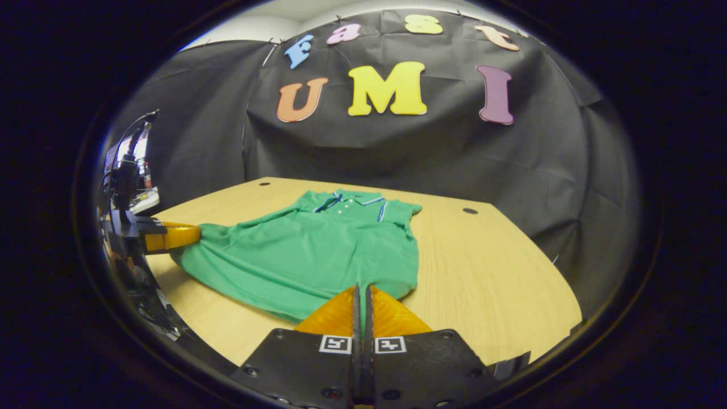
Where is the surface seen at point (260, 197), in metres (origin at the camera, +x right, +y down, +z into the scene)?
(-0.382, -0.050, 0.587)

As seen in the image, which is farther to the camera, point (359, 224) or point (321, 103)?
point (321, 103)

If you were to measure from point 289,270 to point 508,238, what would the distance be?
49.4 centimetres

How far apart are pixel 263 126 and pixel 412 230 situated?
1.040 meters

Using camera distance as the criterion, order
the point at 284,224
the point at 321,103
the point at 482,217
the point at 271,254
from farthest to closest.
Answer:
the point at 321,103
the point at 482,217
the point at 284,224
the point at 271,254

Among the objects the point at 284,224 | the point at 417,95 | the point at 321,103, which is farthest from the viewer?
the point at 321,103

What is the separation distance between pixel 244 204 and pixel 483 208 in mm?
843

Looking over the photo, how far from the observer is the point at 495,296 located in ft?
0.617

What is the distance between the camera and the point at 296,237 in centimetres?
34.5

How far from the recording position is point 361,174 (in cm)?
79.8

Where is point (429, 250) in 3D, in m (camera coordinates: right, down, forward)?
(0.122, 0.090, 0.324)

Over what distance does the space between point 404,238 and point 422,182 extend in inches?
16.98

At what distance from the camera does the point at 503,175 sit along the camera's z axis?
0.547m

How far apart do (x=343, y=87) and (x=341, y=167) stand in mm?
454

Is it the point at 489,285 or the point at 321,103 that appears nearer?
the point at 489,285

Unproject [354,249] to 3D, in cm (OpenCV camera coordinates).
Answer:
(-2.0, 8.2, 31.9)

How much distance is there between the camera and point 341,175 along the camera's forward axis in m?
0.832

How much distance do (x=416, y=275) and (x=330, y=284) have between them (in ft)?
0.415

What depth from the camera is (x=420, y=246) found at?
1.115ft

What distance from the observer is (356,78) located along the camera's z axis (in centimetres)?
63.3

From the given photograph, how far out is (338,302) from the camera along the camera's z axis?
0.112m

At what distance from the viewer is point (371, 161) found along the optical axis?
0.756 metres

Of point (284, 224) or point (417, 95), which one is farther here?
point (417, 95)
